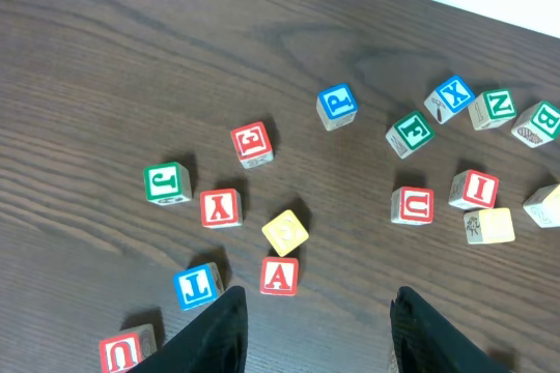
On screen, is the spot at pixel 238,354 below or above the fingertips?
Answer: Below
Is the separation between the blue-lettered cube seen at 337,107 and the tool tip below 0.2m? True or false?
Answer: False
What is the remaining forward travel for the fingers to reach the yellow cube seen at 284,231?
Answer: Roughly 0.170m
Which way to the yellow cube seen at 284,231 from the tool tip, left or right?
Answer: Left
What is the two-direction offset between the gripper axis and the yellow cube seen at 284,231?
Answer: 0.028m to the left and 0.088m down
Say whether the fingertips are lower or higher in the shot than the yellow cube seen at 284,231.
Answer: Lower
